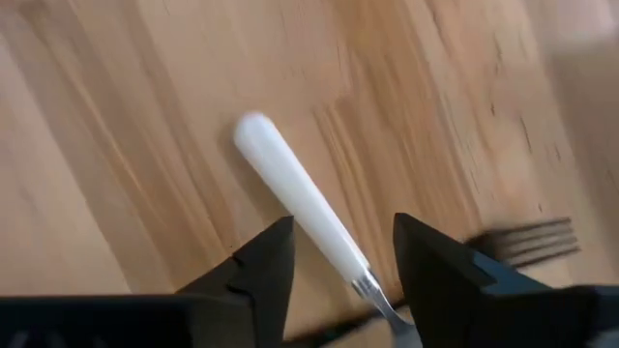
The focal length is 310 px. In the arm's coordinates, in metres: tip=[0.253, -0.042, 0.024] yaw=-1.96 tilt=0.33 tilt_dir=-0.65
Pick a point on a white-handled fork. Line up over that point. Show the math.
White-handled fork: at (301, 197)
Where the gripper would land: (333, 214)
Gap right in the image: about -0.014 m
Gap up in the image: about 0.007 m
Image right, in the arm's axes = (cos(yaw), sin(yaw)) = (cos(-1.96), sin(-1.96)) = (-0.379, -0.925)
Image up, in the arm's axes = (-sin(yaw), cos(yaw)) = (0.925, -0.379)
Move = gap right * image right + gap up * image up = -0.014 * (-0.379, -0.925) + 0.007 * (0.925, -0.379) = (0.012, 0.010) m
New position = tip + move = (0.253, -0.042) + (0.012, 0.010) = (0.265, -0.032) m
Length of the move = sqrt(0.012^2 + 0.010^2) = 0.016 m
Lined up already (within 0.02 m)? 0.016 < 0.02, so yes
